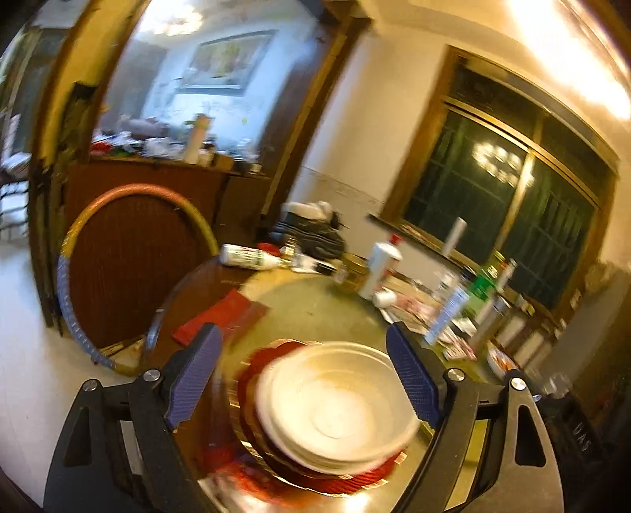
Measured from the camera, the surface at column 241, row 302 is 43.6 cm away.
The z-distance from the camera to the surface at column 446, row 332 is 65.6 cm.
Measured in 3D, the distance from the surface at column 394, row 249 to the surface at column 241, row 302 is 40.5 cm.
The surface at column 394, row 249 has a depth from the camera of 60.7 cm.
The estimated distance from the surface at column 504, row 180 to the surface at column 446, row 332 is 161.3 cm.
As the crow flies, the surface at column 155, row 386 to the surface at column 217, row 392 is 23.2 cm.
